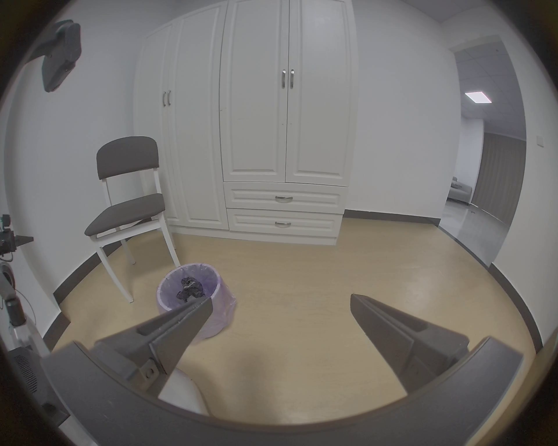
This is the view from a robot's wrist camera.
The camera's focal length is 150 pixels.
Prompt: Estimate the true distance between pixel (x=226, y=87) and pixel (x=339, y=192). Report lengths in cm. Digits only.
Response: 92.6

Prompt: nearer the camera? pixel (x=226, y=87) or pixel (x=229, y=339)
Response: pixel (x=229, y=339)

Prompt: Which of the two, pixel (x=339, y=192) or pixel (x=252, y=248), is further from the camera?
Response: pixel (x=252, y=248)

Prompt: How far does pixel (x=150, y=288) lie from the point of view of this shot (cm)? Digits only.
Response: 63.9

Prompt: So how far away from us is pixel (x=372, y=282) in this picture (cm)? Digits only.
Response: 74.9

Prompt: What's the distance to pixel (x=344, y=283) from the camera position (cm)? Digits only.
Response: 75.7

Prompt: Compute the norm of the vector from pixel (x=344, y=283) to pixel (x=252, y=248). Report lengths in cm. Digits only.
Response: 62.7

